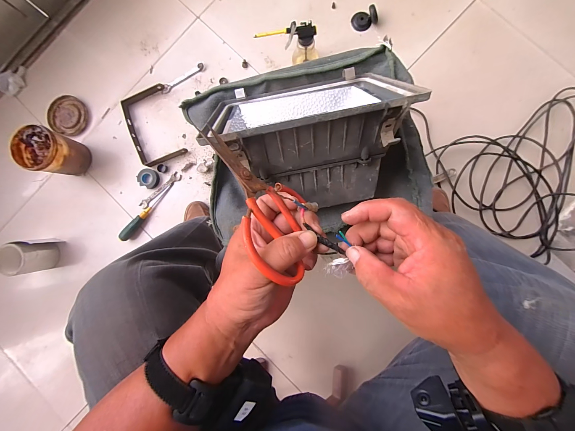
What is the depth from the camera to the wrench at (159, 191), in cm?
76.5
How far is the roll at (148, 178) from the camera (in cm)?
75.7
